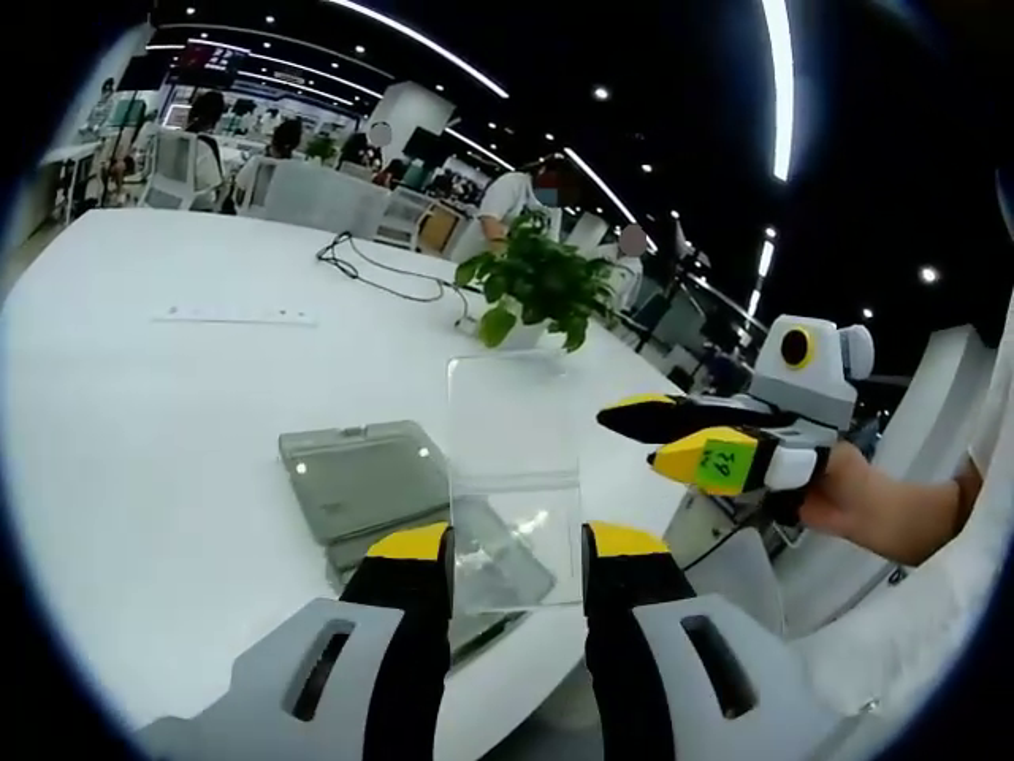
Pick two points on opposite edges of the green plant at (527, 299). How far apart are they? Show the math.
Actual size ≈ 27.3 cm
Endpoints: (480, 338), (581, 256)
Size in the image = √((581 - 480)² + (338 - 256)²) = 130 px
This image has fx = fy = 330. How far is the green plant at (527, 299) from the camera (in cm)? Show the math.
Depth = focal length × actual size / size in the image = 330 × 27.3 / 130 = 69.3 cm
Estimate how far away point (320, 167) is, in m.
0.795
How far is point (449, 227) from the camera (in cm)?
446.4
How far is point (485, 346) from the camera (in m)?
0.738
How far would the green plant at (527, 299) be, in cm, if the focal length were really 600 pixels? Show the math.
Depth = focal length × actual size / size in the image = 600 × 27.3 / 130 = 126.0 cm
